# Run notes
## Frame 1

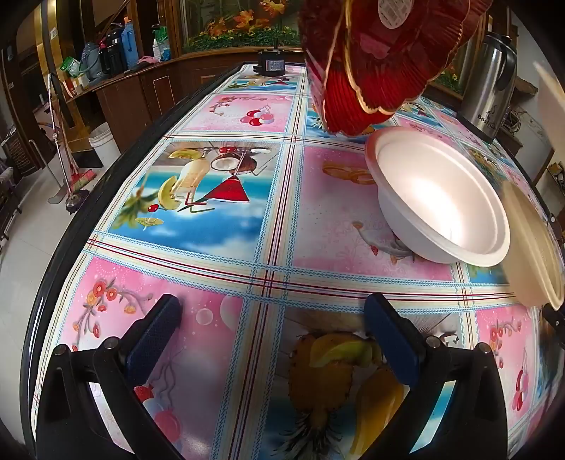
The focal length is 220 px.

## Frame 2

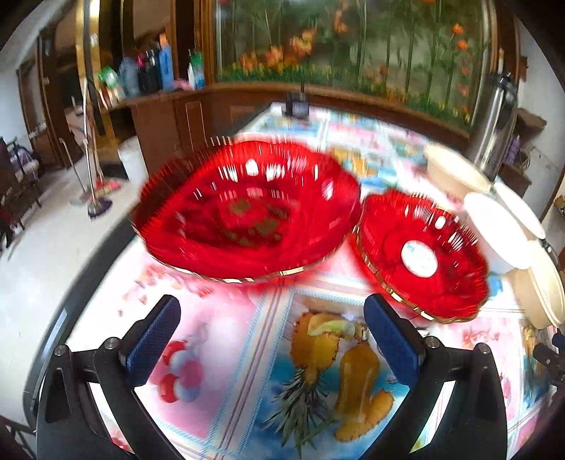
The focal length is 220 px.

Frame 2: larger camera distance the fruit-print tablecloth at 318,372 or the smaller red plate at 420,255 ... The smaller red plate
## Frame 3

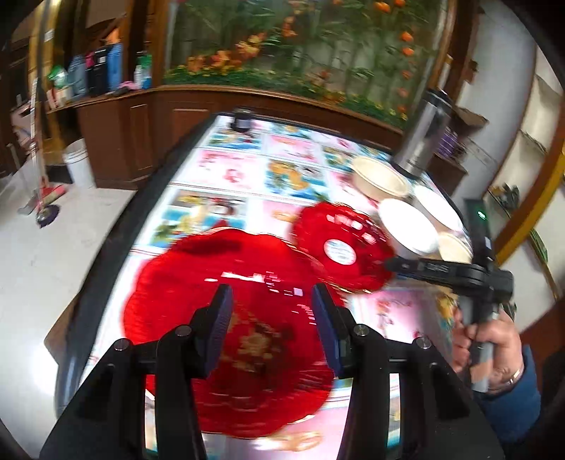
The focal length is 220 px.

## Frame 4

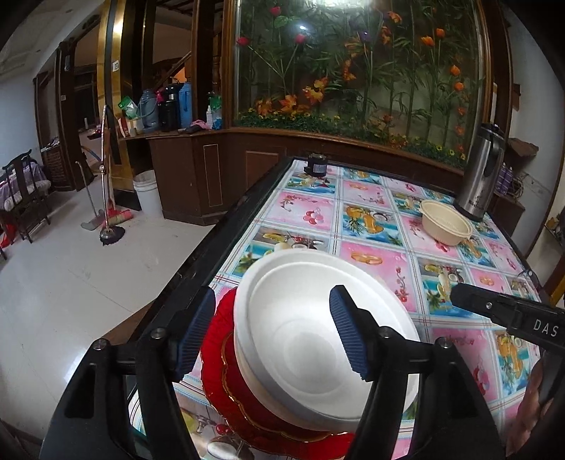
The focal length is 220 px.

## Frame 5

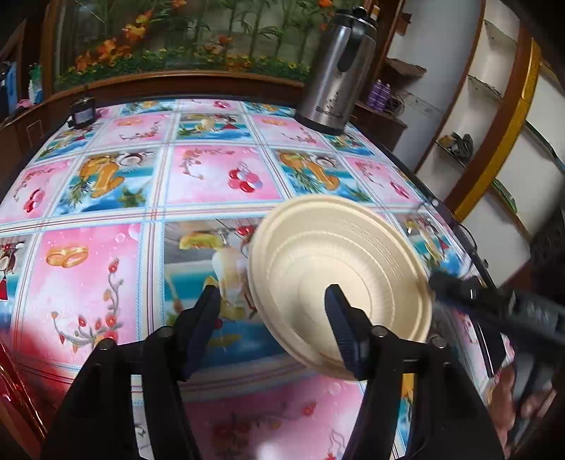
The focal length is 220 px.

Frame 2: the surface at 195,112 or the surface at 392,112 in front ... The surface at 392,112
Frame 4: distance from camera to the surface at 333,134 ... 1242mm
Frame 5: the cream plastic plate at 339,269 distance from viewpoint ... 173mm
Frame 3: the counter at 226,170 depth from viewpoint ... 394mm
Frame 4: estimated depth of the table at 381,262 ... 316mm
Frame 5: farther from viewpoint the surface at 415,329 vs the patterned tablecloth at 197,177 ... The patterned tablecloth at 197,177
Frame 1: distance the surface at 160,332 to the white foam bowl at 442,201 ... 235mm
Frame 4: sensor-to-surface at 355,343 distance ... 75mm
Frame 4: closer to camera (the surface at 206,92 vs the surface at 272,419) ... The surface at 272,419
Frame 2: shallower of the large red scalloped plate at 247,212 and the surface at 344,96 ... The large red scalloped plate at 247,212
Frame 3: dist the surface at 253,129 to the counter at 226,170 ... 247mm
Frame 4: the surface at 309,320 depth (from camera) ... 166mm
